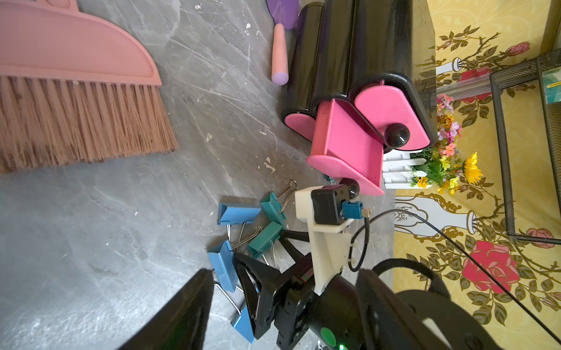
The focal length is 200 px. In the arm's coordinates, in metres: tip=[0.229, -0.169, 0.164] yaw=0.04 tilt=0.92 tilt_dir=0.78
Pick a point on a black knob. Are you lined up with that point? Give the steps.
Black knob: pixel (396, 134)
Where the gripper would land if lowered vertically: (178, 232)
Error right in the picture ≈ 0.207 m
Error up in the picture ≈ 0.107 m
Picture right, in the arm's axes = (cos(yaw), sin(yaw)) = (cos(0.04), sin(0.04)) = (0.999, 0.040)
Picture up, in the arm's axes = (-sin(yaw), cos(yaw)) = (-0.040, 0.999)
Move = error right × picture right + error up × picture up = 0.207 × (0.999, 0.040) + 0.107 × (-0.040, 0.999) = (0.203, 0.115) m
Goal = tip + move = (0.229, -0.169) + (0.203, 0.115) = (0.432, -0.054) m
Distance to move = √(0.203² + 0.115²) = 0.233 m
Lined up (within 0.02 m)? 0.233 ≥ 0.02, so no
